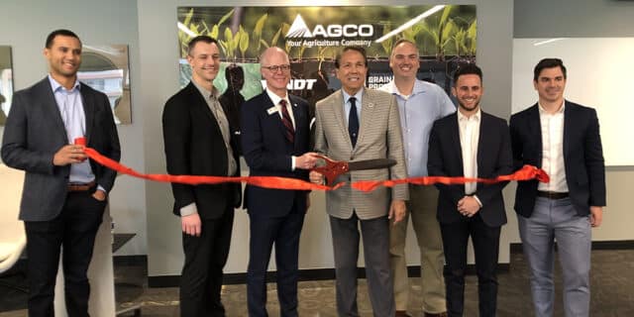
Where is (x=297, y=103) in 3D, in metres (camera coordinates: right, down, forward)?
(-0.12, -0.33, 2.81)

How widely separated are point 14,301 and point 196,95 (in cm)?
262

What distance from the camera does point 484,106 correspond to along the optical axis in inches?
168

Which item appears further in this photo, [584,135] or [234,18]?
[234,18]

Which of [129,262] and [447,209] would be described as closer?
[447,209]

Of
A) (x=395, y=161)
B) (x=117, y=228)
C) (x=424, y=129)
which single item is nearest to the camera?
(x=395, y=161)

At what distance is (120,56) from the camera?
451 cm

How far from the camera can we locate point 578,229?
8.49 ft

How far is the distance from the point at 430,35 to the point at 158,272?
10.5 feet

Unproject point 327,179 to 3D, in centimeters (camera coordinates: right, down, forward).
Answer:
(6, 12, 265)

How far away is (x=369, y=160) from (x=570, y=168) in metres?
1.10

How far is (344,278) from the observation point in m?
2.80

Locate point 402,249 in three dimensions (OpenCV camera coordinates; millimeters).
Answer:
(600, 635, 3277)

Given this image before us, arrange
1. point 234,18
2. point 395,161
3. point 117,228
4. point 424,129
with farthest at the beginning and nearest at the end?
point 117,228 > point 234,18 > point 424,129 > point 395,161

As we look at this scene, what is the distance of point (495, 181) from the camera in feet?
8.68

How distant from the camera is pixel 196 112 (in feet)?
8.74

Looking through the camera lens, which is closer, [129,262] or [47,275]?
[47,275]

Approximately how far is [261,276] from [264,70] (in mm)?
1210

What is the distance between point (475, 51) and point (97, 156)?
323cm

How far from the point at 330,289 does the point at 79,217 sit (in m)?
2.18

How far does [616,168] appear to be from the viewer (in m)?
5.01

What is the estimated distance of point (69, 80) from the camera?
2588 mm

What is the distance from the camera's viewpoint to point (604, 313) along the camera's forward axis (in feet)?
11.2
